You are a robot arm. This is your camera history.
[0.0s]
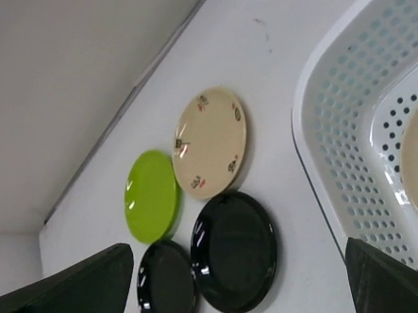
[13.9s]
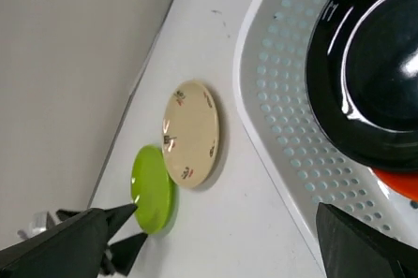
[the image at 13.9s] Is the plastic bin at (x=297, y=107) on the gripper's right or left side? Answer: right
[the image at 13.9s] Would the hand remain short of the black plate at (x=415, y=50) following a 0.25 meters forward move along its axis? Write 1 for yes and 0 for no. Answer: 0
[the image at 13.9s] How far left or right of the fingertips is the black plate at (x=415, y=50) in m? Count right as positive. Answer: +0.128
